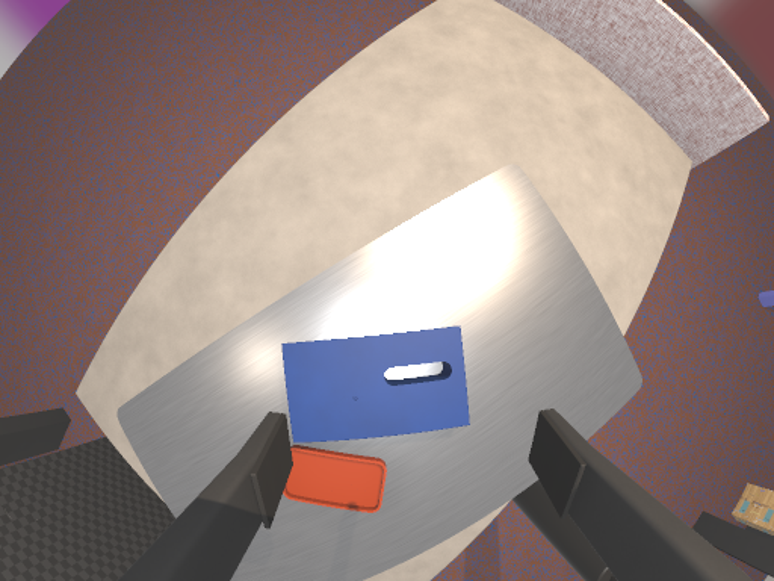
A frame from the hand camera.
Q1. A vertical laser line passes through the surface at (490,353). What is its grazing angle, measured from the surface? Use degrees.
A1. 90°

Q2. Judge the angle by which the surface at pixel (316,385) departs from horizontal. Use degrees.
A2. 0°

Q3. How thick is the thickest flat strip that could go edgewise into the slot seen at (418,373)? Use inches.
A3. 0.7 inches

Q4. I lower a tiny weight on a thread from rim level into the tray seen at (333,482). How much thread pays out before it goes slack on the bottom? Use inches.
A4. 0.4 inches

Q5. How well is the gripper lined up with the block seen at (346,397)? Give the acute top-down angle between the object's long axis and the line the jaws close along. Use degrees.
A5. 6°

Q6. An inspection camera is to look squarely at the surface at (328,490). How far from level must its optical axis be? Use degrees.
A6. 90°

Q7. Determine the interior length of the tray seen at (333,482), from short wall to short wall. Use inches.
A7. 4.3 inches

